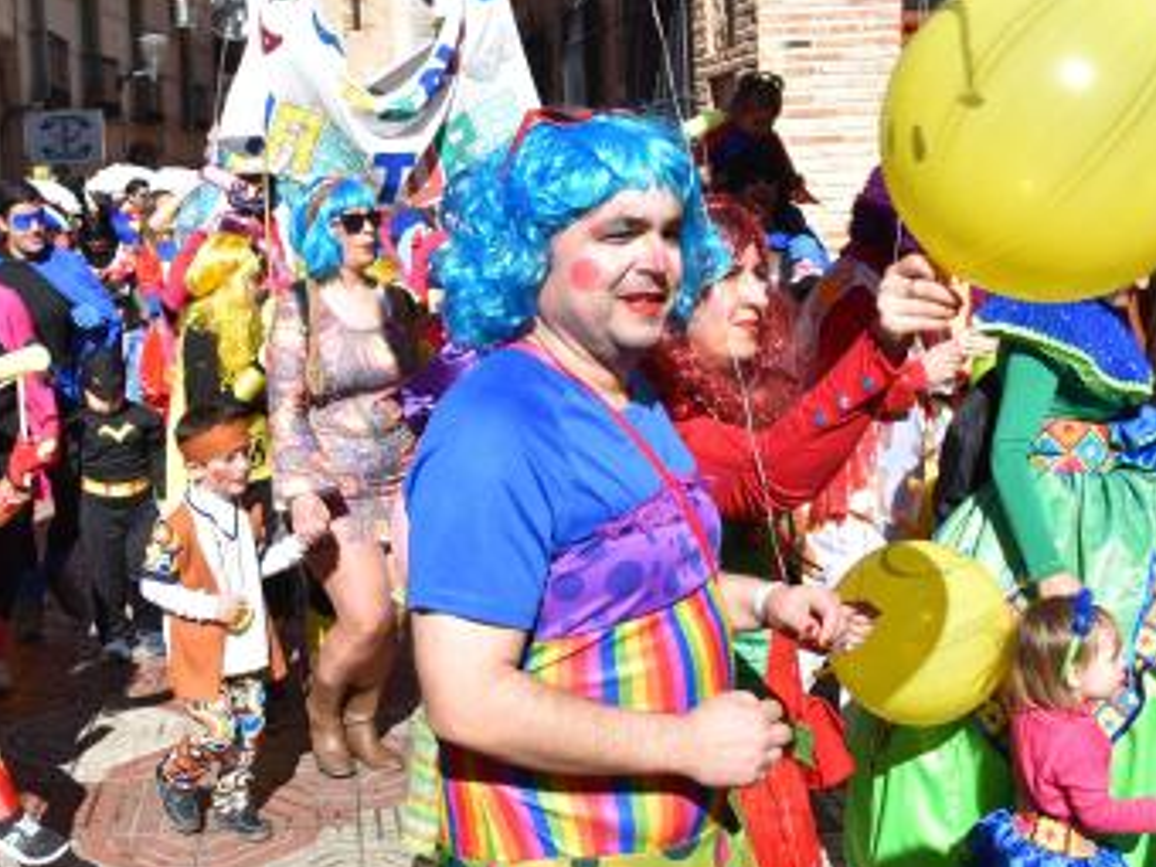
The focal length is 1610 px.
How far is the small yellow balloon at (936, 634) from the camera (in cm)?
273.2
